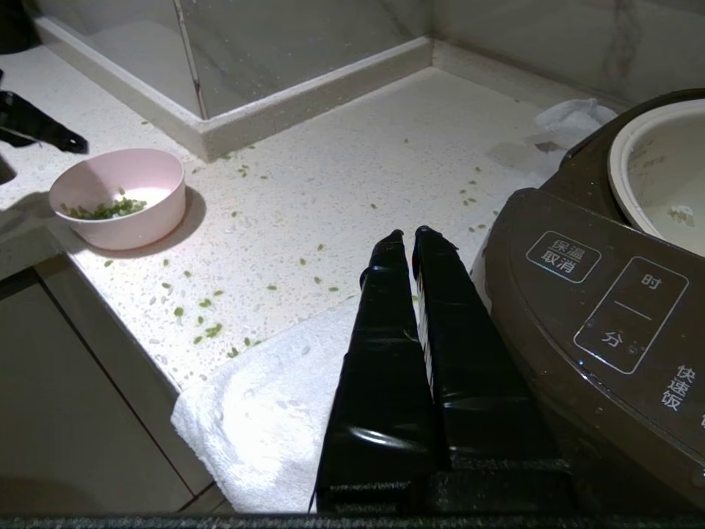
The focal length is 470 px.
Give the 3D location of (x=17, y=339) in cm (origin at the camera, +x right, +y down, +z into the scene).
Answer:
(-37.2, 8.4, 54.6)

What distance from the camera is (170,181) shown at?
1.690ft

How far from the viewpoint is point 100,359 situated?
64.5cm

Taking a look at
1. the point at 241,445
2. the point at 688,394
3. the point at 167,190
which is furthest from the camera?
the point at 167,190

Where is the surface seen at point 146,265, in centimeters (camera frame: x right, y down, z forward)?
(-18.8, 0.1, 44.3)

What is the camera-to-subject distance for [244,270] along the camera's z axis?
43.5 cm

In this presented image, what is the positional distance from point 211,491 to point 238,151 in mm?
746

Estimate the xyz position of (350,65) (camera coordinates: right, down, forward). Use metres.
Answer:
(-0.002, -0.275, 0.659)

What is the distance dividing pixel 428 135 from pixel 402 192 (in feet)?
0.425

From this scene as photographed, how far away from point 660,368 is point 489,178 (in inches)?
16.94

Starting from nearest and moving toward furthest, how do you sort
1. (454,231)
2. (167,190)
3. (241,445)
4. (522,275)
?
(522,275) < (241,445) < (454,231) < (167,190)

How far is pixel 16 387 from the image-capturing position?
1.891ft

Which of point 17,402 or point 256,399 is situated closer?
point 256,399

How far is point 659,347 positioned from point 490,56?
0.661 m

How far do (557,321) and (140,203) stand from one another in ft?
1.523

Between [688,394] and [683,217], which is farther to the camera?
[683,217]

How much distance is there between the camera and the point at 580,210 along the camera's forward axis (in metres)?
0.178

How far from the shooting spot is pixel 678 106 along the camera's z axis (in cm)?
30.0

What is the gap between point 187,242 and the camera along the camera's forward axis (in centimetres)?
46.3

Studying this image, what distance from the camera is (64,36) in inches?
28.68

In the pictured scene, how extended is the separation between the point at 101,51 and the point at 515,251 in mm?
700

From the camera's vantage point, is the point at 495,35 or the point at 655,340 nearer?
the point at 655,340

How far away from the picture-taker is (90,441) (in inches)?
27.87
